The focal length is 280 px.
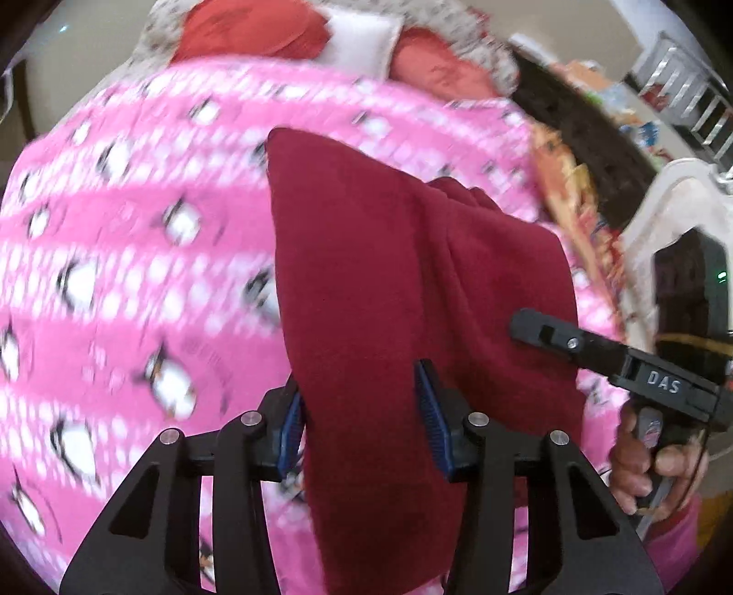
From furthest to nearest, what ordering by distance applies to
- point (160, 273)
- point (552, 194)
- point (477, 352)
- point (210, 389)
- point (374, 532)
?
point (552, 194), point (160, 273), point (210, 389), point (477, 352), point (374, 532)

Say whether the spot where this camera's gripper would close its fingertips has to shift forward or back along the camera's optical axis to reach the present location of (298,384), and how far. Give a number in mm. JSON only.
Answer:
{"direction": "back", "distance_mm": 27}

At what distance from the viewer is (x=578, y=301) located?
35.1 centimetres

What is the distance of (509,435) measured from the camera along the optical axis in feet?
0.22

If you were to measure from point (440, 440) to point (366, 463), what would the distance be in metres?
0.04

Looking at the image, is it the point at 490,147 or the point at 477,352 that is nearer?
the point at 477,352

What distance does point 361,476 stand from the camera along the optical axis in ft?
0.32

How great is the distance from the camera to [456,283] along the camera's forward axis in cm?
14.4

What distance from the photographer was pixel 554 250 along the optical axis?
0.16 m

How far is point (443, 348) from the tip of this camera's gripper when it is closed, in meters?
0.04

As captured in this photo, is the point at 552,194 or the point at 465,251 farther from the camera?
the point at 552,194

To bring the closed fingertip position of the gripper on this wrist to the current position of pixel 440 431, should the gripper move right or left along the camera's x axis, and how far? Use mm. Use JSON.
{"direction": "right", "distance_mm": 24}

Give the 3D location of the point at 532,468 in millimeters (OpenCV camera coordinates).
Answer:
(49, 49, 60)

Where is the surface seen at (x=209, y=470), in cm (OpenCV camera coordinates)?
(-4.5, 5.0, 6.2)

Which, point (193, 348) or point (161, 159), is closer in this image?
point (193, 348)

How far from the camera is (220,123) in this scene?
8.88 inches

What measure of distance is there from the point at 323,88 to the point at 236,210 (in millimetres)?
218

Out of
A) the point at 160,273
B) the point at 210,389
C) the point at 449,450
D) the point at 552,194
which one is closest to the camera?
the point at 449,450

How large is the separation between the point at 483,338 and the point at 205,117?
0.33 m

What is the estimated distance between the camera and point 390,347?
0.12 m

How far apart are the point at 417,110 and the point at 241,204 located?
27.1 centimetres

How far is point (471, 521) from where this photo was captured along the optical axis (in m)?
0.04

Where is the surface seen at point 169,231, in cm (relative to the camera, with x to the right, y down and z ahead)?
(-17.0, -6.0, 20.1)

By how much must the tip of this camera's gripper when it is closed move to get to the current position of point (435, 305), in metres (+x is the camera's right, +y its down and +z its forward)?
(0.038, -0.032, 0.011)

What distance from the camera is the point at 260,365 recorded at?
0.597 ft

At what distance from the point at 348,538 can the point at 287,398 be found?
72 mm

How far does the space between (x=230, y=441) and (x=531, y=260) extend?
7.28 inches
